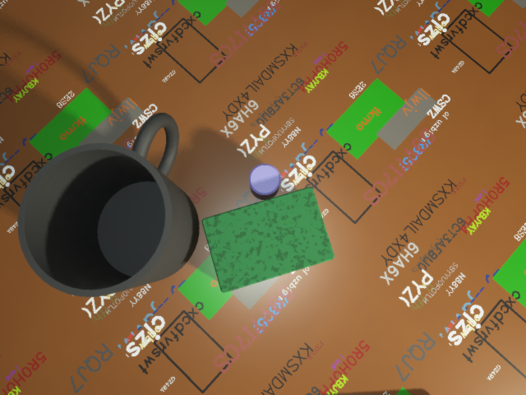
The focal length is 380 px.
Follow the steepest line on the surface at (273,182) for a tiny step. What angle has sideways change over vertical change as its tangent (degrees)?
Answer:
89°.
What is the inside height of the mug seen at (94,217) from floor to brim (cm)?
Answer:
9.6 cm.
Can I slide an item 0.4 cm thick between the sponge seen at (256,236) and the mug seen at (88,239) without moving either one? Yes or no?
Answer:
Yes.
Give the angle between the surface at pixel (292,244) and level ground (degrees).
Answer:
0°.
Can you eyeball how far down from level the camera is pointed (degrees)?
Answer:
81°.
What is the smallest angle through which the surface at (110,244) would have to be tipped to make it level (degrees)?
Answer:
0°.
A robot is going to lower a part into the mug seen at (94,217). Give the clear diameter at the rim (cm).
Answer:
8.2 cm.
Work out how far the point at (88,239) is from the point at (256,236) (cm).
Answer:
13.2 cm.
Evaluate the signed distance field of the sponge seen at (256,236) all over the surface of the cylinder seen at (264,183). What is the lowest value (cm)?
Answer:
0.5 cm.
